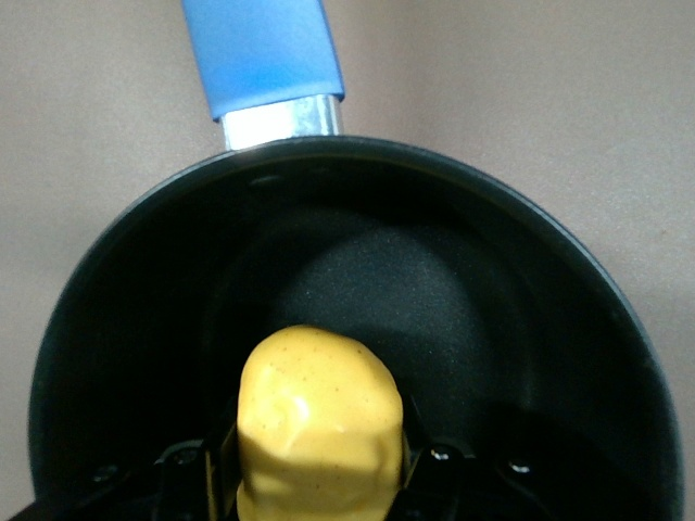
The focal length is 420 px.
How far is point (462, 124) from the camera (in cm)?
17.4
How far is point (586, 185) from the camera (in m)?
0.17
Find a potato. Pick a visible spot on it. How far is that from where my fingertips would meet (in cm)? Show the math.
Where the fingertips would meet: at (322, 415), depth ~ 16.4 cm
Potato: at (319, 429), depth ~ 12.3 cm
Ahead = object depth - fingertip depth = 12.3 - 16.4 = -4.1 cm
Right of the fingertips ~ 0.2 cm
Down from the fingertips ~ -1.1 cm
Total distance = sqrt(ahead**2 + right**2 + down**2) = sqrt((-4.1)**2 + 0.2**2 + (-1.1)**2) = 4.2 cm
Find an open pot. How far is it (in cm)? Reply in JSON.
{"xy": [521, 326], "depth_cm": 16.8}
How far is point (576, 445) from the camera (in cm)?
13.6
